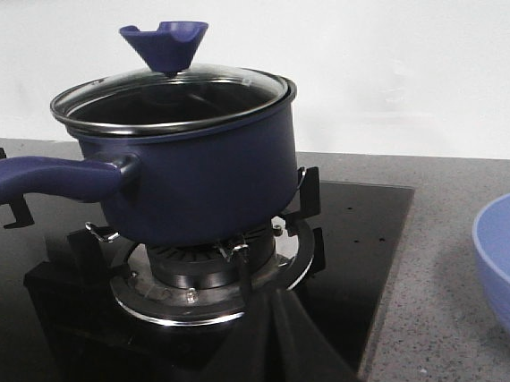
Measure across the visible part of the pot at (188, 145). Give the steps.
Actual size ≈ 13.9 cm
Edges: (141, 31), (141, 241)
Size in the image = 241 − 31 = 210 px
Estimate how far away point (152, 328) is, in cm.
32.1
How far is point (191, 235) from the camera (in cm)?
29.4
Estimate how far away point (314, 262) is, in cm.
36.9
